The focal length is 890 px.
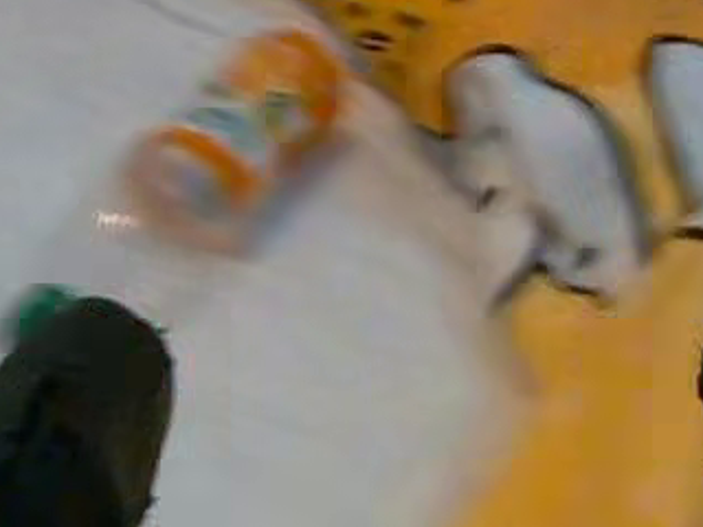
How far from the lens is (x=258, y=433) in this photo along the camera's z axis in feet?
0.988

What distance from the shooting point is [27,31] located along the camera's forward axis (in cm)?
48.7

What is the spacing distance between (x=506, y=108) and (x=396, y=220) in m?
0.071

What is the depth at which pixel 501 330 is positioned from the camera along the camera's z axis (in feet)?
1.074

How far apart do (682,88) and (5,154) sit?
0.960 feet

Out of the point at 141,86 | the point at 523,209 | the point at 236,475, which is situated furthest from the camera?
the point at 141,86

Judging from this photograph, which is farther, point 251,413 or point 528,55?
point 528,55

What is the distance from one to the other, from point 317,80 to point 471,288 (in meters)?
0.115

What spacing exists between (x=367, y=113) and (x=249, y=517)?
227 millimetres

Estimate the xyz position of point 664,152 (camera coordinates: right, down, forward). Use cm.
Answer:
(11.5, -4.1, 32.8)

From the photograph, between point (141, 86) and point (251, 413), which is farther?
point (141, 86)

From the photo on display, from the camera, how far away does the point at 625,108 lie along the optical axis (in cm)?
33.6

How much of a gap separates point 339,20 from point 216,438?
25.1 centimetres

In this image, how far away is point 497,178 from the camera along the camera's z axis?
348 mm

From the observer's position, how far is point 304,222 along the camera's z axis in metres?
0.380

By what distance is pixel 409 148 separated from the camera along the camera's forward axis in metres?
0.421

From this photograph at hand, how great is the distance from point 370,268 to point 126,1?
10.17 inches

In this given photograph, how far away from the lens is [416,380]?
319mm

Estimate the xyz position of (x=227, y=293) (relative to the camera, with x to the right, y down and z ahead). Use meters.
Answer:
(-0.048, 0.011, 0.347)

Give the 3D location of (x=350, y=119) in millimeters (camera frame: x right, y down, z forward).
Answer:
(-1, -70, 437)

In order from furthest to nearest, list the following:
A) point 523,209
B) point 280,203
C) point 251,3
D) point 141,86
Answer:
point 251,3 → point 141,86 → point 280,203 → point 523,209

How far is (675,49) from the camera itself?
14.82 inches

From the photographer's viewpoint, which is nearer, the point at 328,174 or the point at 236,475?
the point at 236,475
